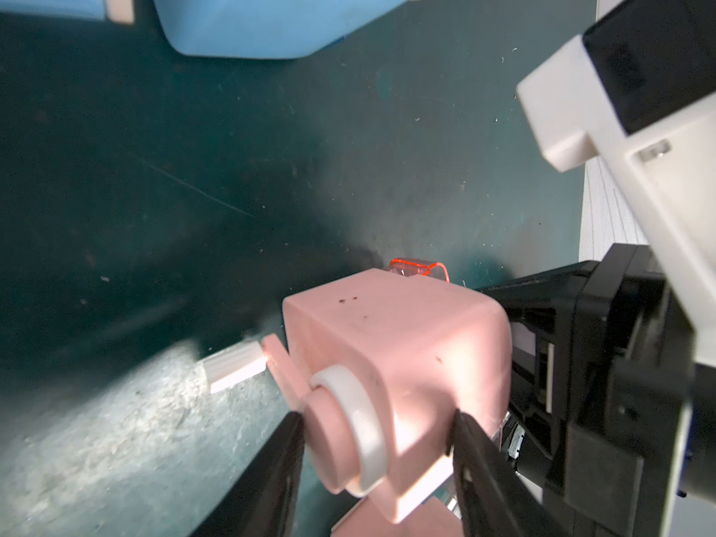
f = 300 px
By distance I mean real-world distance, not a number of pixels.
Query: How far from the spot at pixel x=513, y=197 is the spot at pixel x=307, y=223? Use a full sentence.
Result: Going straight from the spot at pixel x=307, y=223 to the spot at pixel x=513, y=197 covers 0.216 meters.
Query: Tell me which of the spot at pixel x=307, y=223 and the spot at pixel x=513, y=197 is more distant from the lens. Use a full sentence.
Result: Ranking the spot at pixel x=307, y=223 and the spot at pixel x=513, y=197 by depth, the farther comes out as the spot at pixel x=513, y=197.
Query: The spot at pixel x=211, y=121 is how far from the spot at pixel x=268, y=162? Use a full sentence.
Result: Between the spot at pixel x=268, y=162 and the spot at pixel x=211, y=121, the distance is 0.023 meters.
